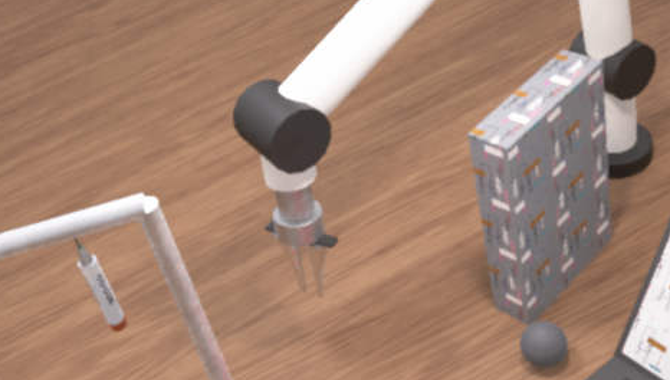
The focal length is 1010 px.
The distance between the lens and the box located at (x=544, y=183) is 4.0 feet.
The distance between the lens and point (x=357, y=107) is 5.7 feet.
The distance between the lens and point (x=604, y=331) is 4.2 feet.
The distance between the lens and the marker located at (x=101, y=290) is 3.0 feet.
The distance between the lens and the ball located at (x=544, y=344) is 4.0 feet.
